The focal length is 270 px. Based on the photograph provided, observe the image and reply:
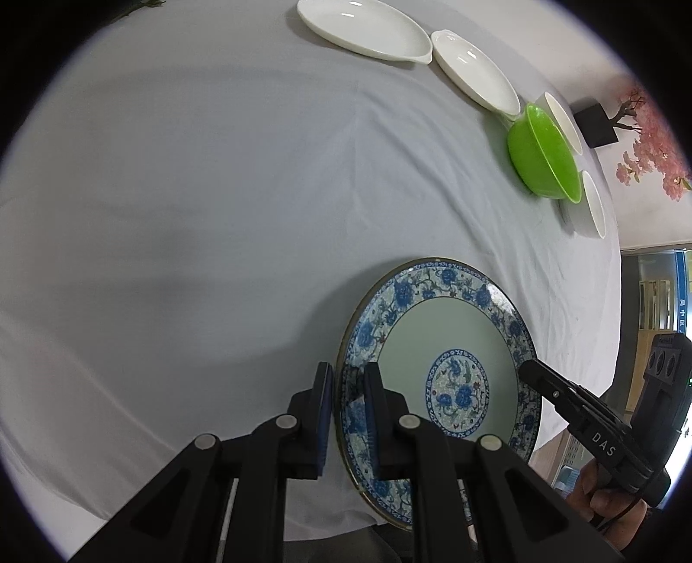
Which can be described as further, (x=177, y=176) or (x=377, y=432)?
(x=177, y=176)

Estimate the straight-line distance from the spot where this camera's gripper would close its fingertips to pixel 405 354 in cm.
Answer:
3.5

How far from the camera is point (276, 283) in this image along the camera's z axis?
14.3 centimetres

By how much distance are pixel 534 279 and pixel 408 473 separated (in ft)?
0.823

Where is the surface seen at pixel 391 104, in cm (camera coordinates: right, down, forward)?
(3.6, -15.6, 17.3)

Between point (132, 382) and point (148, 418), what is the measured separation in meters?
0.023

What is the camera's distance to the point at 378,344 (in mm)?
135

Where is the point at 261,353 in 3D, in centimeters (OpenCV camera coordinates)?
(-4.7, 3.1, 13.9)

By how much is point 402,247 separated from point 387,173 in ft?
0.175

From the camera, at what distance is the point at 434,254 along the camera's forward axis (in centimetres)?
17.9

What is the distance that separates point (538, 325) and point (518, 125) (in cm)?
21.8

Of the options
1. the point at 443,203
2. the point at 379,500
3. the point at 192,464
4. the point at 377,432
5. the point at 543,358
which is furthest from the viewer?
the point at 543,358

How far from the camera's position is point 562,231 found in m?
0.263

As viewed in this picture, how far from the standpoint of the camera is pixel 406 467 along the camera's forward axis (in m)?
0.063

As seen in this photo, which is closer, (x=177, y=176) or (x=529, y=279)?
(x=177, y=176)

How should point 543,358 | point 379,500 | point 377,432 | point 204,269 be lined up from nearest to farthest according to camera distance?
1. point 377,432
2. point 379,500
3. point 204,269
4. point 543,358

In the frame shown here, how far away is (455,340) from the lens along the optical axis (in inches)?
6.26

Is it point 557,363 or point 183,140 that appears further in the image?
point 557,363

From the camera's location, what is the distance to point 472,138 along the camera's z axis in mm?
203

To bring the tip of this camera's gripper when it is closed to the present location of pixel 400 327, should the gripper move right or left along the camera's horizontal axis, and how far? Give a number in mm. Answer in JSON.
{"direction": "right", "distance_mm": 29}

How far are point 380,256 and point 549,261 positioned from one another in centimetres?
22.7

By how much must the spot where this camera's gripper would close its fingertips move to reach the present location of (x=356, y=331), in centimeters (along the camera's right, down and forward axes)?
(0.5, -1.9, -0.3)

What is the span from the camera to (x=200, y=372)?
0.416 feet

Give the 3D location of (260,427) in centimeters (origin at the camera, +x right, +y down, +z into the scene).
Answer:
(-2.6, 4.0, 7.1)

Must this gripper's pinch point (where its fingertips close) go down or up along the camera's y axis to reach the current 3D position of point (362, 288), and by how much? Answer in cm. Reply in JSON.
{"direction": "up", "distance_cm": 4.0}

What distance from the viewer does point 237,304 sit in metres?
0.135

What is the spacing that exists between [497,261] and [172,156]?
0.257 meters
